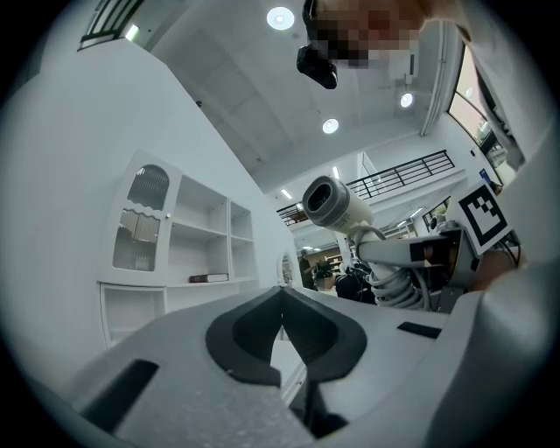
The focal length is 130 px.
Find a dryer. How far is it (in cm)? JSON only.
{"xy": [332, 202], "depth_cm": 16.0}
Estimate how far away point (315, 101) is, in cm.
321.5
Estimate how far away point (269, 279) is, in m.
1.54
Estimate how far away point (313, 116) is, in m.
3.66
